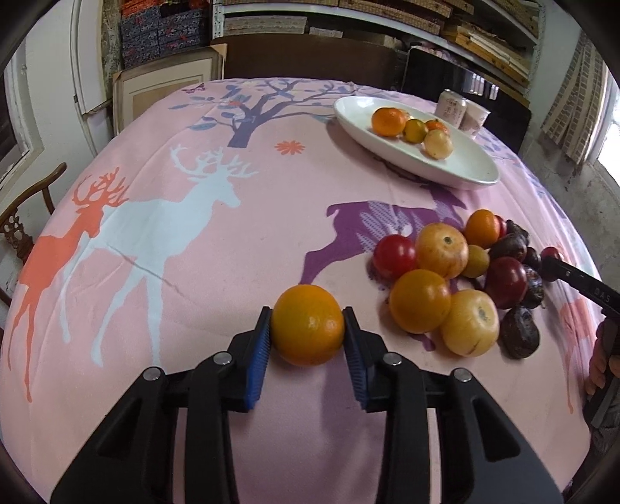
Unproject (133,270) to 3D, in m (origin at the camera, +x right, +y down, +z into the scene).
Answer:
(-0.118, 0.010, 0.132)

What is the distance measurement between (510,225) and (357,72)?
3.619 ft

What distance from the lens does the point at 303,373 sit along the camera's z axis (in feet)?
0.377

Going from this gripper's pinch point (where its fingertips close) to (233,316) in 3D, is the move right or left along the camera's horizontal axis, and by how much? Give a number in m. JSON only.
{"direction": "left", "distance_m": 0.041}

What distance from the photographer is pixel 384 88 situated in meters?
0.943

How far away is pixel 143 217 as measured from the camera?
0.526ft

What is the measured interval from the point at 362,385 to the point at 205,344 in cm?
8.6

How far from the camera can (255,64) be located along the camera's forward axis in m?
0.834

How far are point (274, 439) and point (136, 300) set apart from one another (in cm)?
11.4

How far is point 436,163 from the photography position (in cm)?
26.3

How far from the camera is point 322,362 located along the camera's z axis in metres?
0.102

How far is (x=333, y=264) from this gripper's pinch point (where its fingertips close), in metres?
0.045

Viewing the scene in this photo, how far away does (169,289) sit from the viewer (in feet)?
0.431

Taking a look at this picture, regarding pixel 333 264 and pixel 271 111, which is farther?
pixel 271 111

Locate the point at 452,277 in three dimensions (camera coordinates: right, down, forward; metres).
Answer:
(0.103, 0.015, 0.146)

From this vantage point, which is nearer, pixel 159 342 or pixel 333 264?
pixel 159 342

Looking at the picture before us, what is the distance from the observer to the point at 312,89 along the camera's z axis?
0.423 m

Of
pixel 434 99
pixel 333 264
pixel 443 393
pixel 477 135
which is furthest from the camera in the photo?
pixel 434 99

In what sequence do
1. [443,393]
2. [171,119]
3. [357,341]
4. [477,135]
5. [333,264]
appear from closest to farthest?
[443,393]
[357,341]
[333,264]
[171,119]
[477,135]

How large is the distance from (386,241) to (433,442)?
0.428 feet

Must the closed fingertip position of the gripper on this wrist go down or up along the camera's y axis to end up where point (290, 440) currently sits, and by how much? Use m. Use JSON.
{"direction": "down", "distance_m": 0.056}

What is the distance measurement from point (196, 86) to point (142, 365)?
2.032 feet

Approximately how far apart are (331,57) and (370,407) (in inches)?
49.22

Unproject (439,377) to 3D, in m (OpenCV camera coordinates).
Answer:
(0.051, 0.046, 0.071)

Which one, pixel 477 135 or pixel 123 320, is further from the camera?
pixel 477 135

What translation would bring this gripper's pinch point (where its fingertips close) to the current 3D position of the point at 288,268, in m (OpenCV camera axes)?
(-0.011, -0.026, 0.024)

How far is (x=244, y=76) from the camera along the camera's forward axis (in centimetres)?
87.1
